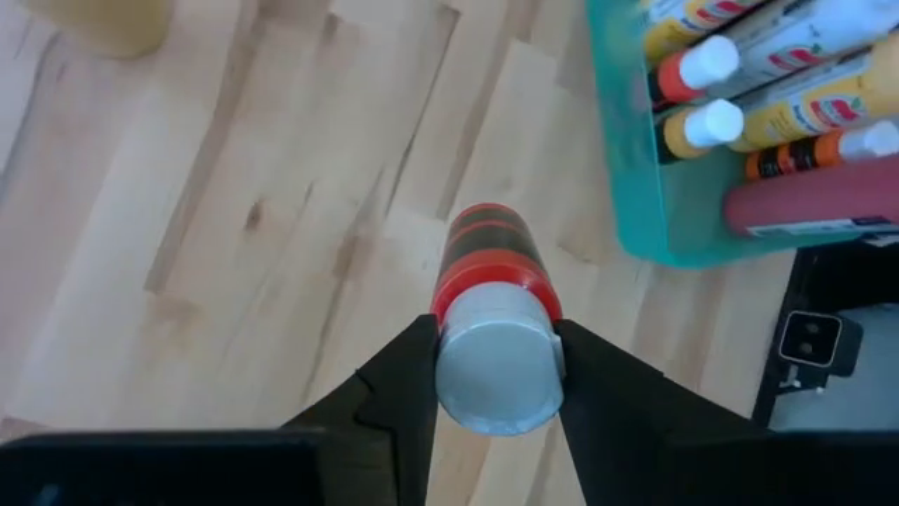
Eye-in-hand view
Would the pink bottle @ (840, 198) need a longer hook than the white cap @ (500, 364) to pull it in to the camera?
yes
Name the side of the pink bottle @ (840, 198) where the white cap @ (500, 364) is, right or left.
left
To push the pink bottle @ (840, 198) toward the small bottle @ (697, 68), should I put my hand on the right or left side of the pink bottle @ (840, 198), as seen from the camera?
right
Would a gripper moving from the small bottle @ (697, 68) to the white cap @ (500, 364) need to go rightward in the frame?
no
Suppose you tipped the photo onto its side so its top edge faced right. Which of the pink bottle @ (840, 198) or the small bottle @ (697, 68) would sit nearer the right edge?
the small bottle
